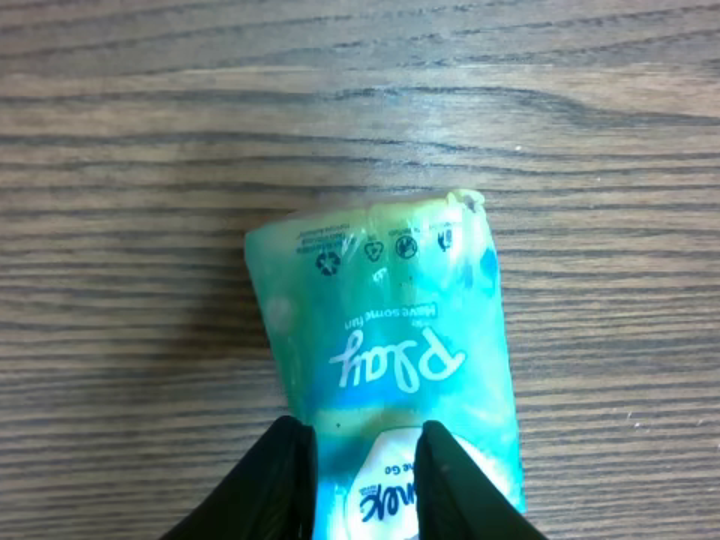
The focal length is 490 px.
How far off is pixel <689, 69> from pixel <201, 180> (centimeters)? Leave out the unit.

12.9

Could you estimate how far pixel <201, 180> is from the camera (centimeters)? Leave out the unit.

12.1

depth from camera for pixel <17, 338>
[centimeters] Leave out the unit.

12.2

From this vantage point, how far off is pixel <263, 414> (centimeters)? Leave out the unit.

12.9

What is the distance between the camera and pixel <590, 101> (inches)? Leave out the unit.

4.9

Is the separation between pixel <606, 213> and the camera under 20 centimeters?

yes

